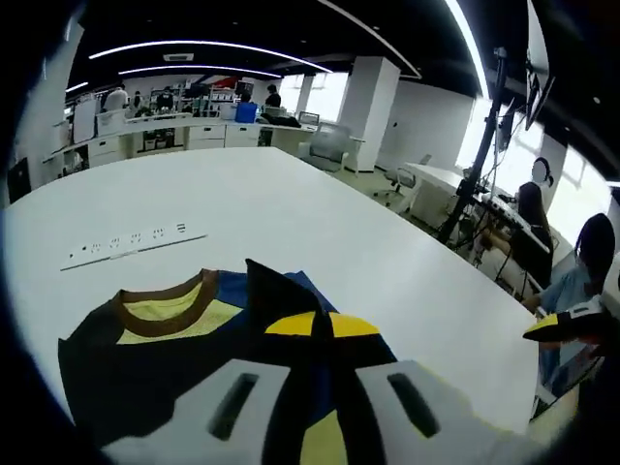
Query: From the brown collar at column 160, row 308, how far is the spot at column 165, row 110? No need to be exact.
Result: approximately 5.7 m
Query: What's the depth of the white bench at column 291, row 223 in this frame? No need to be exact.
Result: approximately 0.4 m
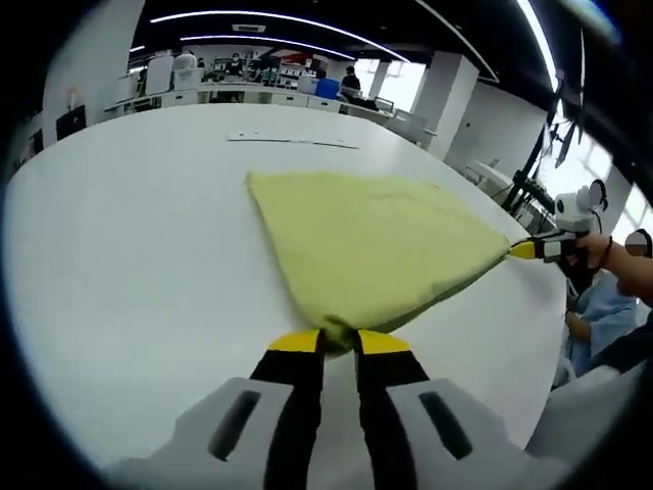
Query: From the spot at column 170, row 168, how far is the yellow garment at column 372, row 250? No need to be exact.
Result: approximately 0.3 m
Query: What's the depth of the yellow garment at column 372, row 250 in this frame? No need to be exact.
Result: approximately 0.2 m
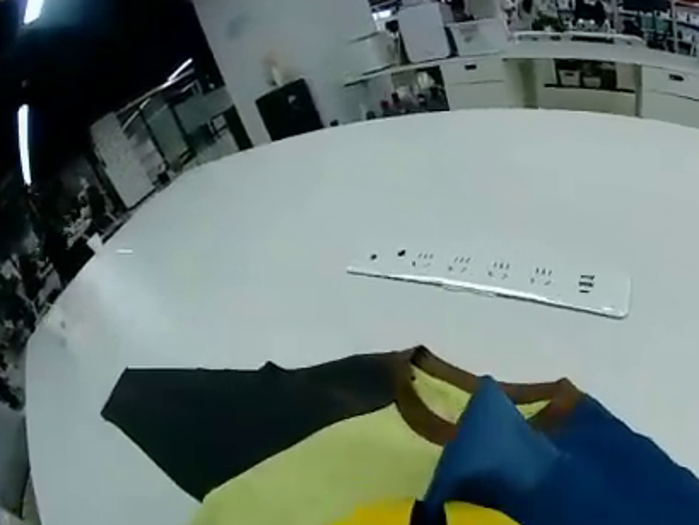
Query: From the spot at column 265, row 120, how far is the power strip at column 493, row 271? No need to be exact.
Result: approximately 2.6 m
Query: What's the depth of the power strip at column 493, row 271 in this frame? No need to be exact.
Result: approximately 0.3 m
